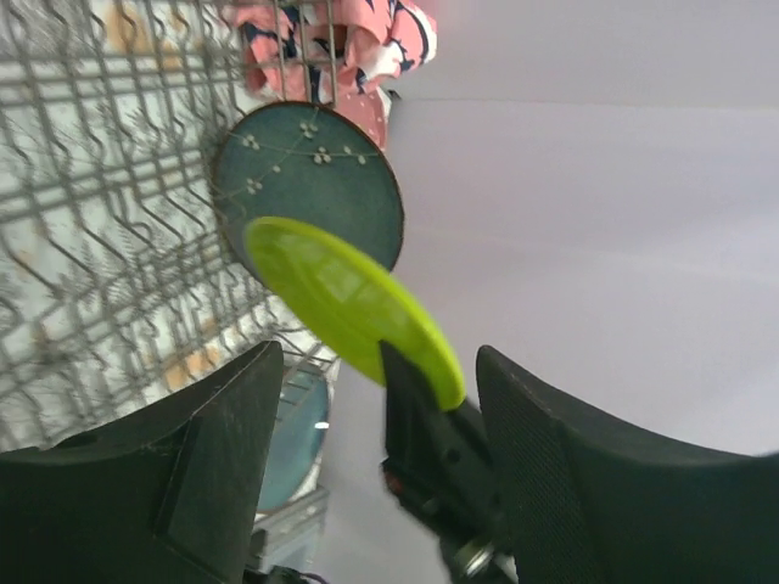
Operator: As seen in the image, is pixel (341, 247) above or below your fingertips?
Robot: above
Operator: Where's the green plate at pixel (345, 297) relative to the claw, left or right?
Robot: left
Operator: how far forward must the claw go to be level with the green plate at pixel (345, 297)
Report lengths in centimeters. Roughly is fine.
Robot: 9
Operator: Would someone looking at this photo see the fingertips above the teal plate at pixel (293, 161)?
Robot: no
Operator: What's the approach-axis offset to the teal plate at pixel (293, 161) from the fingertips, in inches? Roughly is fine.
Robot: 13
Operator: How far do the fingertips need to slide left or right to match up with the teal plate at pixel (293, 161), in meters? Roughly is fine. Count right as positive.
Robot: -0.09
